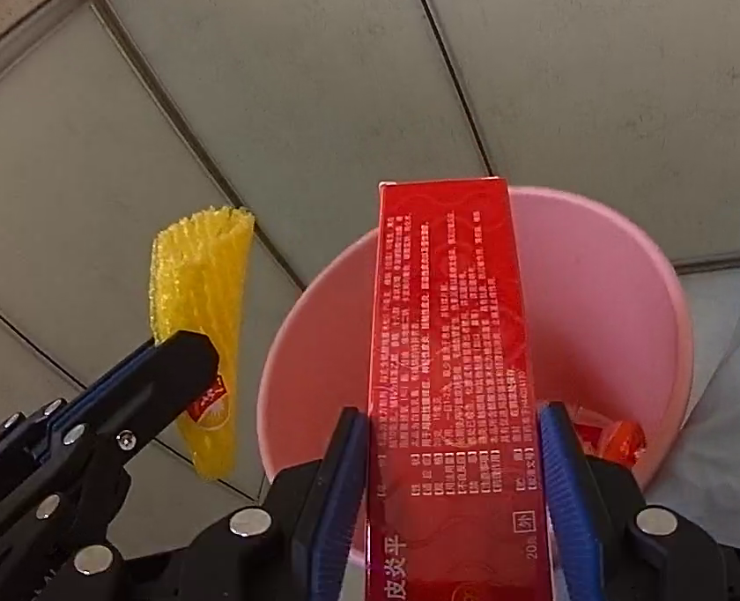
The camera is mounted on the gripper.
The range from the camera to the spot at (571, 34) is 0.478 m.
From the lens, the spot at (354, 57) is about 0.564 m away.
In camera coordinates, the spot at (471, 110) has a depth of 0.586 m.
